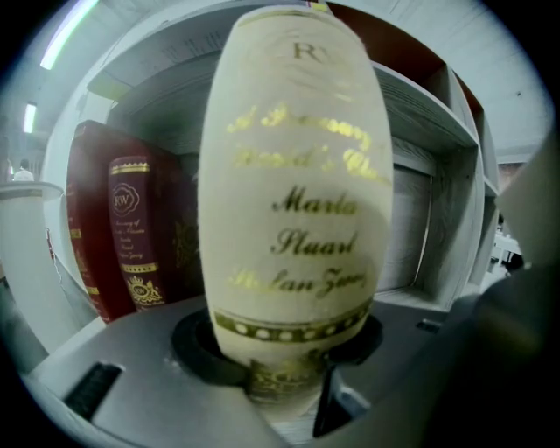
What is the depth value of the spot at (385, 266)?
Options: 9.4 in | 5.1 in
9.4 in
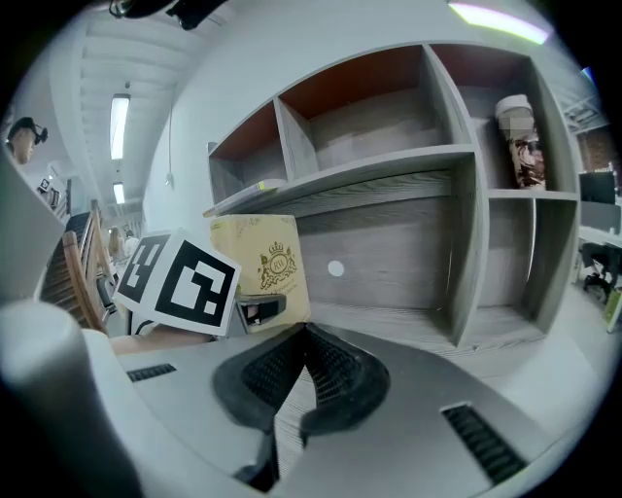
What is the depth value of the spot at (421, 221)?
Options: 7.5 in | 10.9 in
10.9 in
